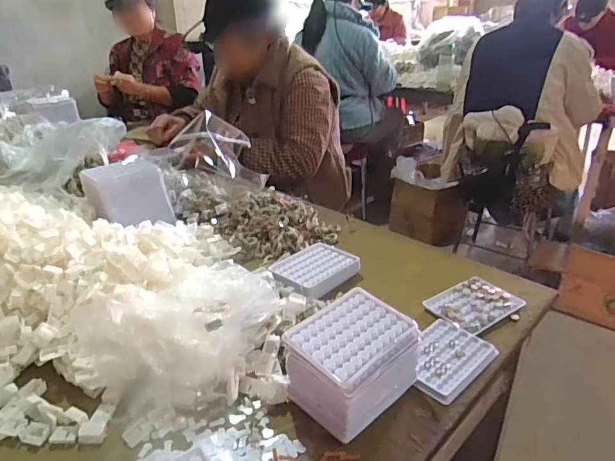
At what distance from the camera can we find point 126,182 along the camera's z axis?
870 mm

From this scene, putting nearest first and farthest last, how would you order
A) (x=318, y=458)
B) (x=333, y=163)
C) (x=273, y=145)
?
(x=318, y=458), (x=273, y=145), (x=333, y=163)

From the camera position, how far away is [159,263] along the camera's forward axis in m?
0.70

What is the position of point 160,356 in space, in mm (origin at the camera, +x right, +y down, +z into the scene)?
(-175, 151, 545)

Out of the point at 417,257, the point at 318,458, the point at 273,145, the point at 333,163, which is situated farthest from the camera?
the point at 333,163

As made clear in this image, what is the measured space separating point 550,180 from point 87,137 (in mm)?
1645

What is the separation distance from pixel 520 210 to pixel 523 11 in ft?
2.64

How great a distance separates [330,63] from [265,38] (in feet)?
3.36

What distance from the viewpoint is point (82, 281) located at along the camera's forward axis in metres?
0.64

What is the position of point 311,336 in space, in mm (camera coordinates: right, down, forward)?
(5, 117, 500)

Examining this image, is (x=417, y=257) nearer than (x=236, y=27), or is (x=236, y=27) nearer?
(x=417, y=257)

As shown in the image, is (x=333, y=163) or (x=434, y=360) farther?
(x=333, y=163)

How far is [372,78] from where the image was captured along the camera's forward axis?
2.35m

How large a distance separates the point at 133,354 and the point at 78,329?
0.08 metres

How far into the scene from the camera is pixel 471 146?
6.144 ft

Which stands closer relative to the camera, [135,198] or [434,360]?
[434,360]

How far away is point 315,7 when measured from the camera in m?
2.43

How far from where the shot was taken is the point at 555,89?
1743 mm

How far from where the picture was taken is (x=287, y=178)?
4.349 feet

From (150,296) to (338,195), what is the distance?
979 mm

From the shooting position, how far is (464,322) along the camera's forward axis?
646 mm

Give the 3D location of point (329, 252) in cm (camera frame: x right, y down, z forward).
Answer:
(3.9, 3.8, 79.7)

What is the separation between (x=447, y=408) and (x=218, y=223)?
56.5cm
